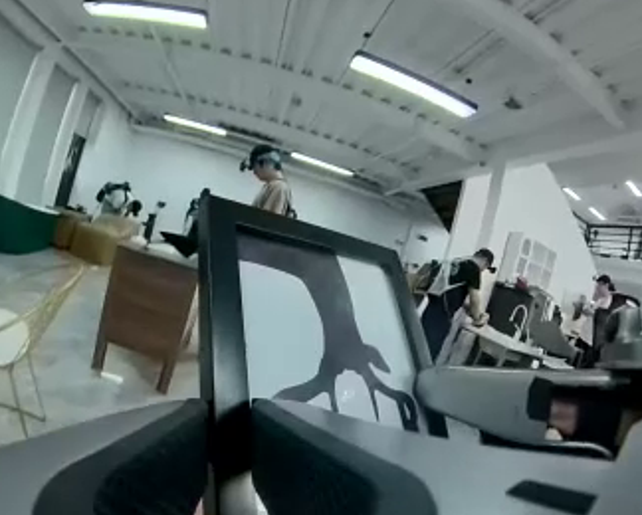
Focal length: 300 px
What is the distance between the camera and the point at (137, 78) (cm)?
350.6 centimetres
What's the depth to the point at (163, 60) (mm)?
2941 millimetres
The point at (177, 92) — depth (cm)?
393.7 centimetres
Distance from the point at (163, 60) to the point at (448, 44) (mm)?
3094 millimetres
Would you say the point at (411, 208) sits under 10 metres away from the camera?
yes
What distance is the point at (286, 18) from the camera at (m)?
2.251 metres
